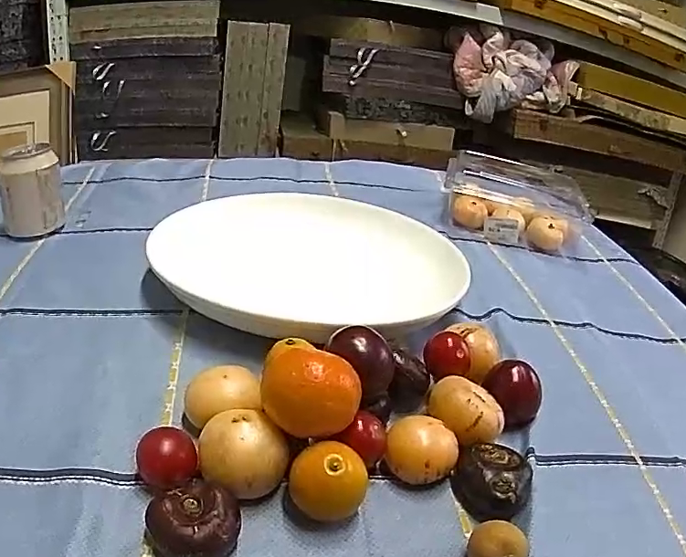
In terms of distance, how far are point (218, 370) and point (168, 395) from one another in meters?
0.045

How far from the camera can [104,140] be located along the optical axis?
4.668ft

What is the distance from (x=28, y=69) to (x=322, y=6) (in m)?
0.791

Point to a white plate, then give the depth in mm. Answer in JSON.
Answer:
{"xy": [310, 262], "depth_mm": 490}

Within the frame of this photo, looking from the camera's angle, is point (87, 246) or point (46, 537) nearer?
point (46, 537)

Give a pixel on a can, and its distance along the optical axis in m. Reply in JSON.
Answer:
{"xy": [31, 189], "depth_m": 0.482}

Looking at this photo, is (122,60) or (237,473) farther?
(122,60)

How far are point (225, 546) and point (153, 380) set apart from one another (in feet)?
0.462

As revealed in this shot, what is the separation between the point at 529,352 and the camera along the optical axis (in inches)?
16.63

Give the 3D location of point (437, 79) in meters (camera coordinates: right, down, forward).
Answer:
(0.273, -0.560, 1.491)

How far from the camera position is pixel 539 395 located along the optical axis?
0.333 metres

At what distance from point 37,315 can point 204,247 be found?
15.5 cm

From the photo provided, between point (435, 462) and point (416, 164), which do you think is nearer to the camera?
point (435, 462)

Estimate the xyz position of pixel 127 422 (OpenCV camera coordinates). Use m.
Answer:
(-0.121, 0.079, 0.292)

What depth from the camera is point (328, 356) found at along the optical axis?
0.266 meters

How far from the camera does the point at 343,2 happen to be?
1.452m

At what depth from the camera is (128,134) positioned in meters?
1.430

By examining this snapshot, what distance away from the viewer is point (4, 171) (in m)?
0.470

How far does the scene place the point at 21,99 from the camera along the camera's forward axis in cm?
122.6
